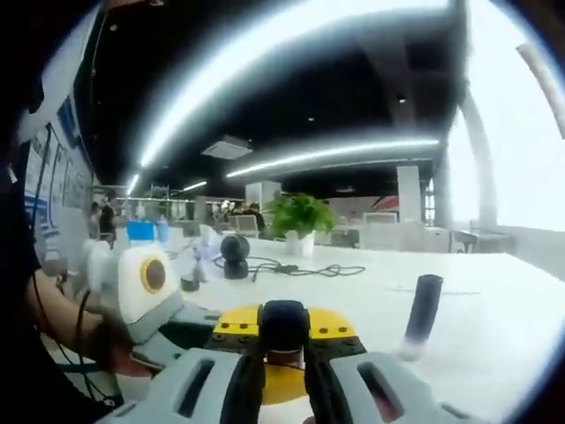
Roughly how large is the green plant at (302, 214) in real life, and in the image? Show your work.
Physical span ≈ 27.7 cm
Opposite edges: (272, 222), (328, 208)
Apparent span = √((328 − 272)² + (222 − 208)²) = 58 px
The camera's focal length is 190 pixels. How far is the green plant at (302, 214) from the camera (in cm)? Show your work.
Depth = focal length × physical span / apparent span = 190 × 27.7 / 58 = 90.7 cm
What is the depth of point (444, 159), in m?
3.168
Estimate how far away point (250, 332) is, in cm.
7.1
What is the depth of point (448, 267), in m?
0.543
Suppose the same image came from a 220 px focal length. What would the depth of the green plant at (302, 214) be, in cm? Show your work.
Depth = focal length × physical span / apparent span = 220 × 27.7 / 58 = 105.1 cm
